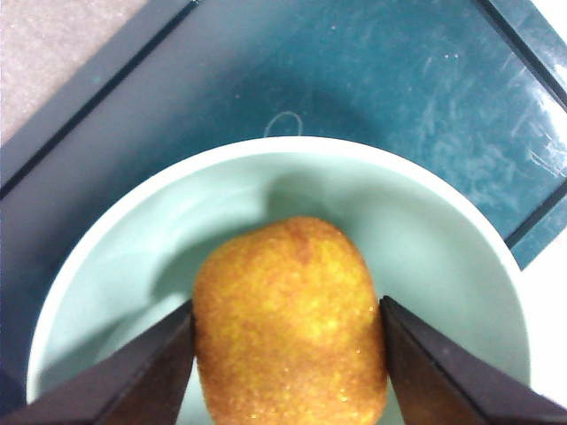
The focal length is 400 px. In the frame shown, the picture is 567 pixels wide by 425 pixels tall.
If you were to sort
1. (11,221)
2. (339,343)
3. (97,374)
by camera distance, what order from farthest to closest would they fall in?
(11,221), (339,343), (97,374)

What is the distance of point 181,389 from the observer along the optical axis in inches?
4.17

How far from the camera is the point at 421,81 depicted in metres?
0.153

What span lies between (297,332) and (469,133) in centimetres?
10.4

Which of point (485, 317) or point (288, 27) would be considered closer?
point (485, 317)

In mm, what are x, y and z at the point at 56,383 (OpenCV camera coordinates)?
(-55, 40, 95)

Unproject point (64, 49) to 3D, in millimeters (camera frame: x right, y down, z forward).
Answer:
(-82, -60, 147)

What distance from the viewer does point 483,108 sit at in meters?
0.155

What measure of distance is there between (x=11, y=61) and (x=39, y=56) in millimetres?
10

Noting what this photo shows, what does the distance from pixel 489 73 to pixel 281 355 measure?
129mm

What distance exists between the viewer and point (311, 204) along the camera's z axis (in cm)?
13.3

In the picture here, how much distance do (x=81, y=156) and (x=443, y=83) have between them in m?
0.137

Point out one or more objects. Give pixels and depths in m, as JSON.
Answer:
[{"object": "brownish-orange fruit", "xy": [289, 319], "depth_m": 0.104}]

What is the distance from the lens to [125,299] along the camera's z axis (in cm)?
11.6

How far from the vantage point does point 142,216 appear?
0.102 metres

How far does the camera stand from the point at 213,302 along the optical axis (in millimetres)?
111

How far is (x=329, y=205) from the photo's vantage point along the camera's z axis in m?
0.129

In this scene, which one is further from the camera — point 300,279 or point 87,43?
point 87,43
